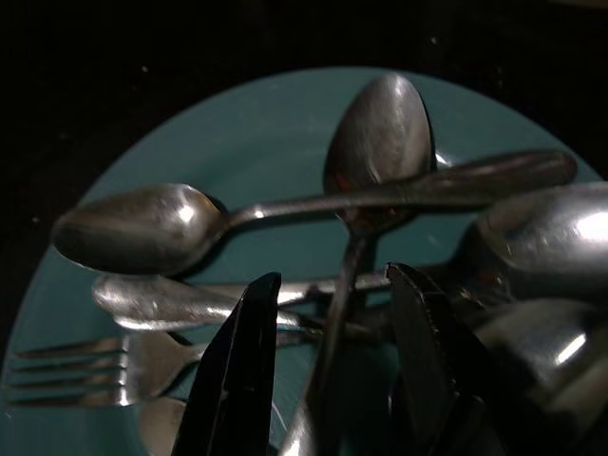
**Which is the more faraway one, the blue plate at (237, 142) or the spot at pixel (30, 375)?**
the blue plate at (237, 142)

**Which is the more faraway one, the spot at pixel (262, 128) or the spot at pixel (527, 215)?**
the spot at pixel (262, 128)

**Which is the more faraway one, the spot at pixel (408, 180) or the spot at pixel (218, 134)?**
the spot at pixel (218, 134)

